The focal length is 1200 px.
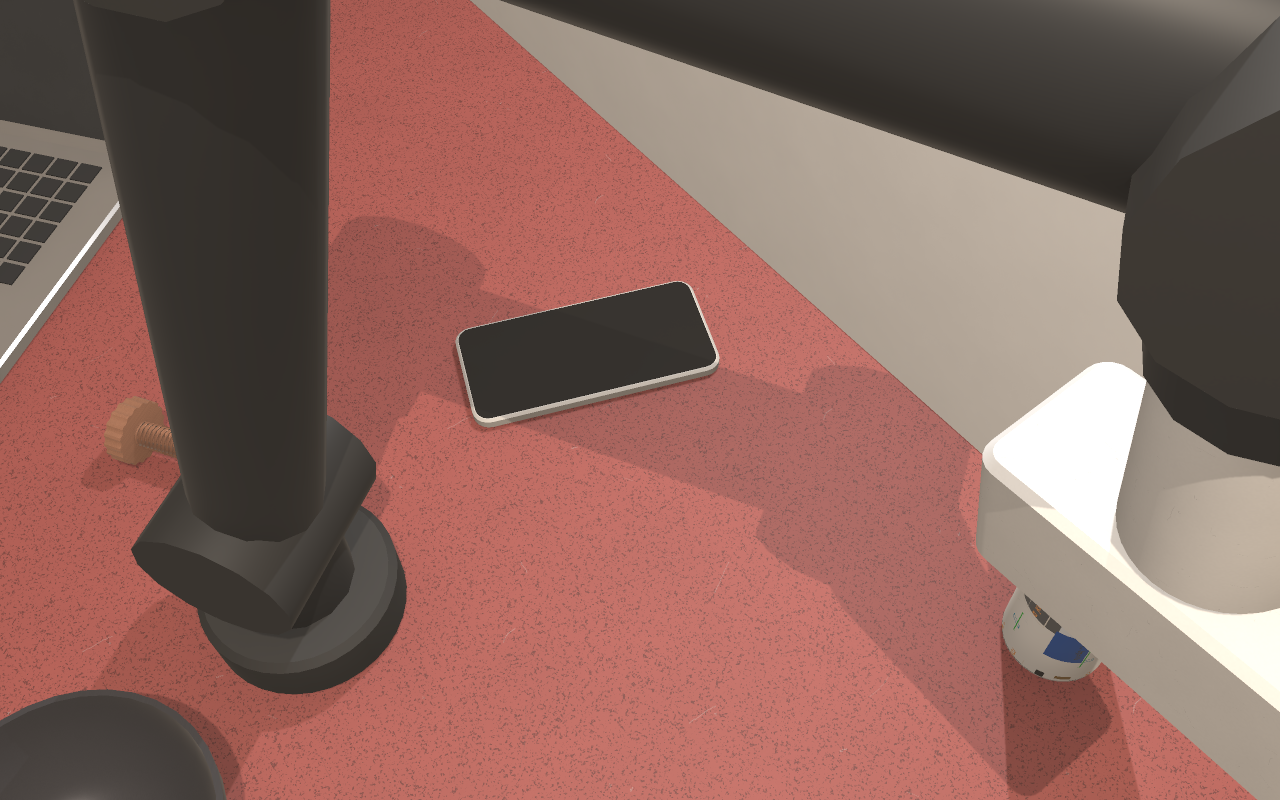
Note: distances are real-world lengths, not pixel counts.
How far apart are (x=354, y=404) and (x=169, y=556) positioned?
213 mm

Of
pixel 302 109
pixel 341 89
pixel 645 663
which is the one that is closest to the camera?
pixel 302 109

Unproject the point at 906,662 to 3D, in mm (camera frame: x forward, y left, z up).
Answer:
(621, -138, -136)

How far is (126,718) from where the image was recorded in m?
0.571

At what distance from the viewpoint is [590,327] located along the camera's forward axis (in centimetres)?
74.4

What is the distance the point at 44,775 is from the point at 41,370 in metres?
0.276

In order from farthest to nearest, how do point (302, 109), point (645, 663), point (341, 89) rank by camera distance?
point (341, 89) > point (645, 663) > point (302, 109)

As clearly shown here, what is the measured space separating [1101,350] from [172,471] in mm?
593

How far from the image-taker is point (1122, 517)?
32.4cm

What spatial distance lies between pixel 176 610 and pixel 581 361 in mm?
268

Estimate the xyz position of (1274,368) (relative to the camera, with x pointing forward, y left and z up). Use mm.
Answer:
(216, -115, 6)

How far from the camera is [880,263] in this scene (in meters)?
0.951

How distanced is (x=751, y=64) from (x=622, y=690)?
0.449m

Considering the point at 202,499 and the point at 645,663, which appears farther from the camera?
the point at 645,663

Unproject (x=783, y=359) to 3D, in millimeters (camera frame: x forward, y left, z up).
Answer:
(736, -88, 25)

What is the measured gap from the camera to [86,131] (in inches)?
32.87

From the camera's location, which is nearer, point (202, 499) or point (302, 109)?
point (302, 109)

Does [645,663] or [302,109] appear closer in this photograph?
[302,109]

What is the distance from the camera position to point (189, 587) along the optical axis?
55.1 cm

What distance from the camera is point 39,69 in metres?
0.823

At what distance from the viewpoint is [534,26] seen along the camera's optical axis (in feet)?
4.059

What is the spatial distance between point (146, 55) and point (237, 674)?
41.9 cm

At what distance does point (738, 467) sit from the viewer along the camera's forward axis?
692 mm
